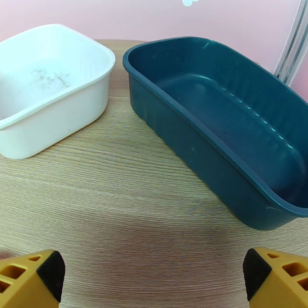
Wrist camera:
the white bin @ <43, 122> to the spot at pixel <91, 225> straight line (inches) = 3.8
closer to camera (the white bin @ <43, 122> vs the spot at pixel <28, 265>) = spot at pixel <28, 265>
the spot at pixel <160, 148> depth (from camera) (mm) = 215
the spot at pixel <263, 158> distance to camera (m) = 0.219
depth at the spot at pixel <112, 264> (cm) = 14.2
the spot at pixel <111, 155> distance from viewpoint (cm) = 20.3
